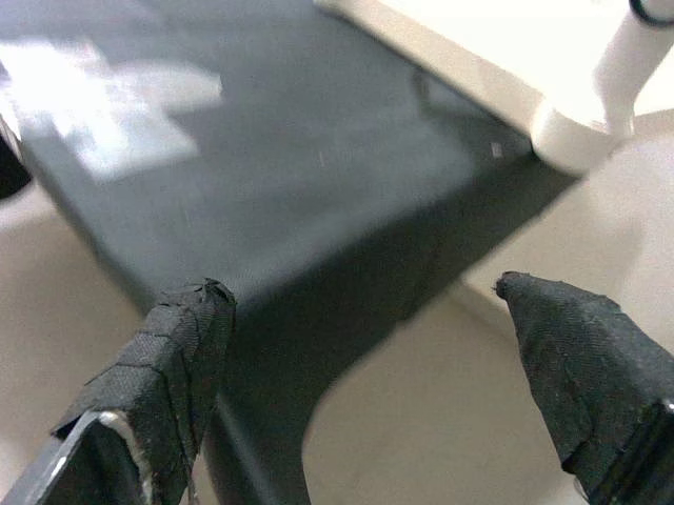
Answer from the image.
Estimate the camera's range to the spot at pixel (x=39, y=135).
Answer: 19.7 centimetres
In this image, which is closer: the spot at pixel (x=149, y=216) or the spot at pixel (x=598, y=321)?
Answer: the spot at pixel (x=598, y=321)
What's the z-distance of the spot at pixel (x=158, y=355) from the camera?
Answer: 6.9 centimetres
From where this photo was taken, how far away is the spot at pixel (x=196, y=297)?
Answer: 8.6 centimetres
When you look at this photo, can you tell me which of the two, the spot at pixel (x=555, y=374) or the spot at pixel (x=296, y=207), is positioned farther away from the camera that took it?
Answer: the spot at pixel (x=296, y=207)
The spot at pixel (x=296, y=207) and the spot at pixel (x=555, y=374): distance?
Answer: 14.4 centimetres
